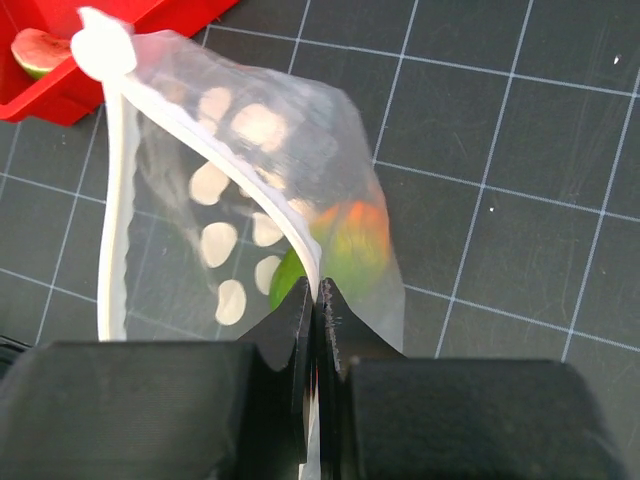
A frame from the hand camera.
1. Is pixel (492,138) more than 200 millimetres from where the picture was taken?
yes
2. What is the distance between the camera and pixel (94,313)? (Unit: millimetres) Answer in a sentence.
In camera coordinates, pixel (94,313) has a depth of 429 millimetres.
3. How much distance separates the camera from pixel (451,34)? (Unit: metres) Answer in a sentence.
Pixel (451,34) appears at a camera distance of 0.375 metres.
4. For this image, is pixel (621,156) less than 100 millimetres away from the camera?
no
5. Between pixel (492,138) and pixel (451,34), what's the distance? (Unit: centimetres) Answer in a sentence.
The distance of pixel (492,138) from pixel (451,34) is about 11.0 centimetres.
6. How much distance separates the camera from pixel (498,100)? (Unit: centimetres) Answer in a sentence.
Pixel (498,100) lies at roughly 36.4 centimetres from the camera.
